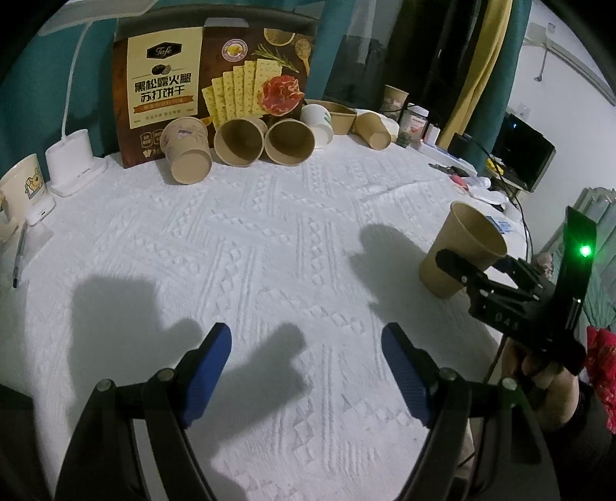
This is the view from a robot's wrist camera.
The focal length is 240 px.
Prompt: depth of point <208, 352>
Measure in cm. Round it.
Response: 9 centimetres.

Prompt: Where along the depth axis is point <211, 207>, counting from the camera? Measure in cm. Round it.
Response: Depth: 25 centimetres.

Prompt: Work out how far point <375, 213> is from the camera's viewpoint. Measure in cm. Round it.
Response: Close to 30 centimetres.

